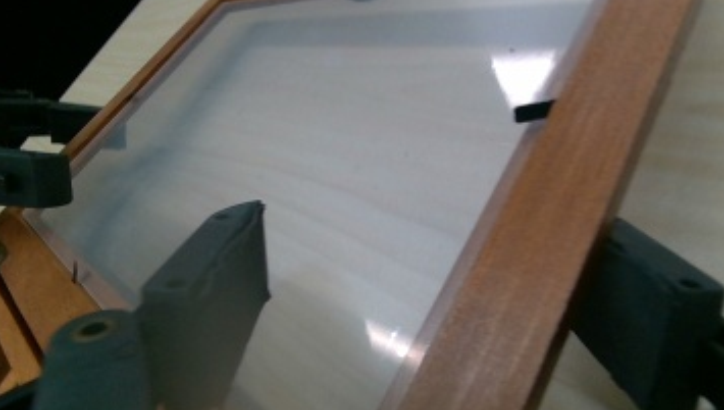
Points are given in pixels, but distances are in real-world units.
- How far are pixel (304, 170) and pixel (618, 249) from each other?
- roughly 14.0 cm
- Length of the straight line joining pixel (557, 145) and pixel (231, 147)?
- roughly 18.7 cm
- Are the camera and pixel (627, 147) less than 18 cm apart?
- yes
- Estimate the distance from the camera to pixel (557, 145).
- roughly 8.3 cm
